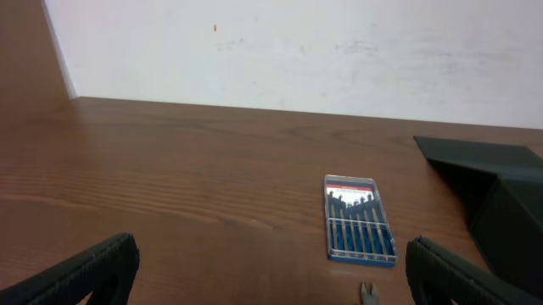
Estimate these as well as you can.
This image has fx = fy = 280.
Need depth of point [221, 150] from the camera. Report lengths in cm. about 47.1 cm
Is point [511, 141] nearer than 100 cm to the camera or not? yes
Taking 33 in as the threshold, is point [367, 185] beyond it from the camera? no
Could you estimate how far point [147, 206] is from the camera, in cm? about 35.1 cm
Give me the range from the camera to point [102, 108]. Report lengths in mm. about 617 mm
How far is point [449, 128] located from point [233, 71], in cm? about 46.0 cm
